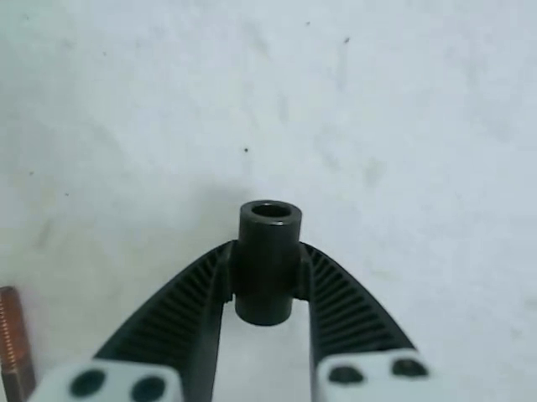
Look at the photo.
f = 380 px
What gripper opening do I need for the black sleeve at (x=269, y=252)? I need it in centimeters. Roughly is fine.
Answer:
approx. 2 cm
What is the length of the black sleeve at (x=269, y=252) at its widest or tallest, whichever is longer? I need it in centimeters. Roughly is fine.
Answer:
approx. 4 cm
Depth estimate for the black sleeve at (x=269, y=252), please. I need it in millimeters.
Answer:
approx. 113 mm
